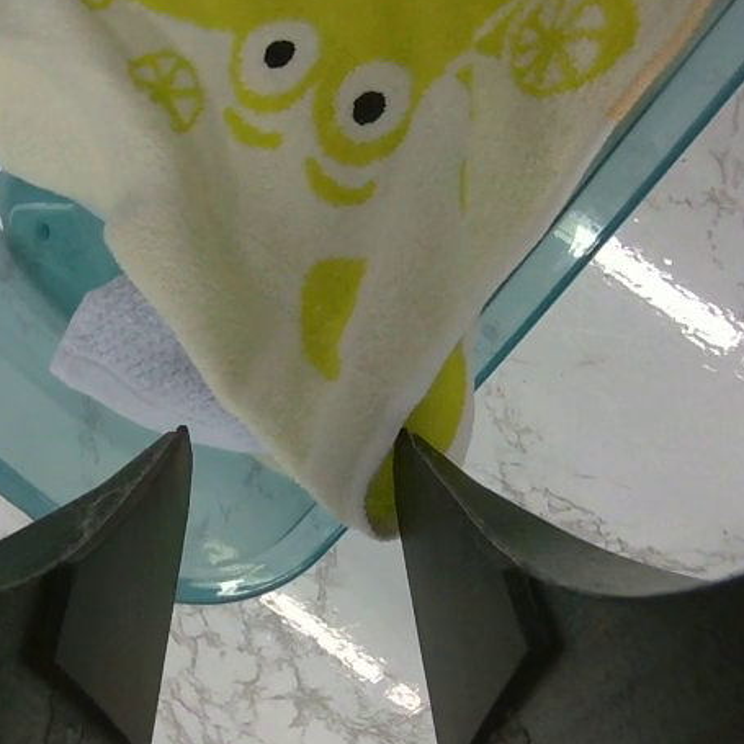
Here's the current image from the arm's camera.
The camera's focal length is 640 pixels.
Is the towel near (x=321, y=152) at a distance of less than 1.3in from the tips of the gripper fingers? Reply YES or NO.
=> NO
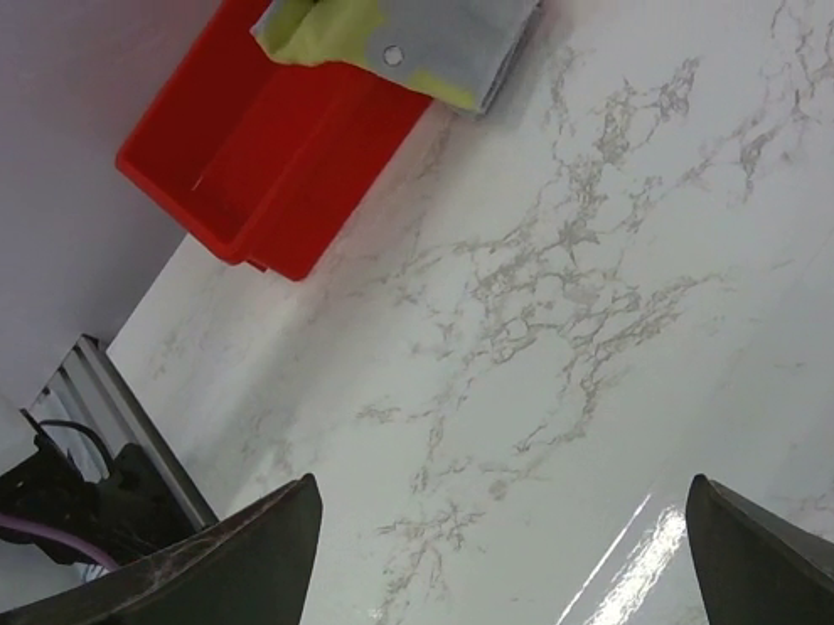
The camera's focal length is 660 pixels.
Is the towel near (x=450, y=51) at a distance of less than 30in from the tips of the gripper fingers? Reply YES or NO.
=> YES
